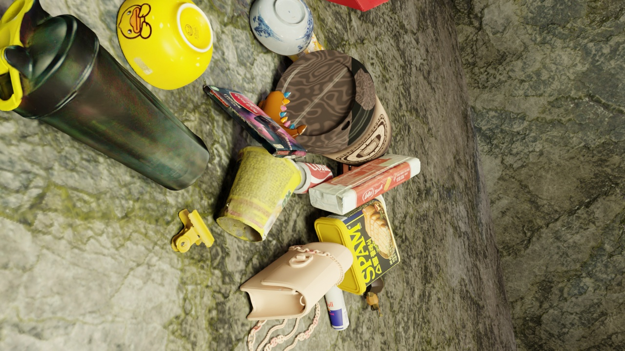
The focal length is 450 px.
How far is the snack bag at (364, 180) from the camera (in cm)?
78.7
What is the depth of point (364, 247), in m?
0.730
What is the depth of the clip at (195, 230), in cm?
54.4
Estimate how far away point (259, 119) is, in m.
0.605
